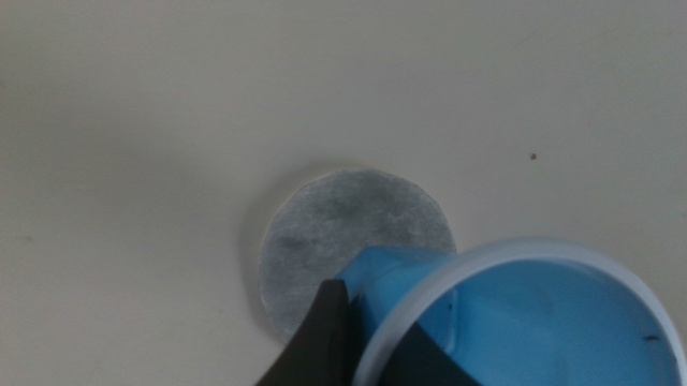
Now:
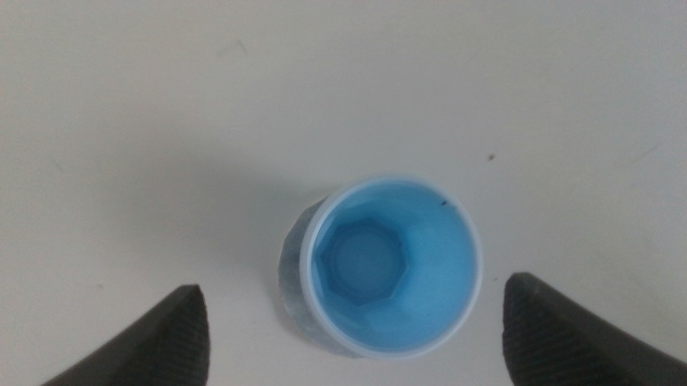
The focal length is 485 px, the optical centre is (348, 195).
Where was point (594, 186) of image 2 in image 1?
[655, 199]
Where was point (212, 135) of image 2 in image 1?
[202, 56]
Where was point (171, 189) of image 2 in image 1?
[139, 117]
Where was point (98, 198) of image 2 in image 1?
[40, 114]
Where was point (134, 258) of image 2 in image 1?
[79, 200]
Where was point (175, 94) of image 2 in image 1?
out of view
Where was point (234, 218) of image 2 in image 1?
[217, 168]
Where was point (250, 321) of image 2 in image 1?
[219, 300]
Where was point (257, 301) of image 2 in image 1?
[231, 278]
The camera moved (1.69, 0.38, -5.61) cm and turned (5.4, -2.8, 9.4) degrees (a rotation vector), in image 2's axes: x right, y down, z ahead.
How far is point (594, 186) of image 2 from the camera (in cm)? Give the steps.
In image 1: (655, 199)
Lens distortion: small
Corrected for the turn = (655, 199) rotated by (-5.4, 2.8, -9.4) degrees = (689, 192)
Shift in x = 689 - 594 = 95 px
Pixels from centre = 689 - 348 = 341 px
Depth = (focal length × move right - pixels from centre × move ahead) / shift = (485 × 1.69 - 341 × (-5.61)) / 95 = (819.65 - (-1913.01)) / 95 = 2732.66 / 95 = 28.8 cm
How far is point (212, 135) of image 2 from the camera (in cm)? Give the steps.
In image 1: (202, 56)
Lens distortion: small
Corrected for the turn = (202, 56) rotated by (-5.4, 2.8, -9.4) degrees = (214, 128)
Shift in y = 128 - 135 = -7 px, too small to triangulate
Estimated depth ≈ 26.5 cm
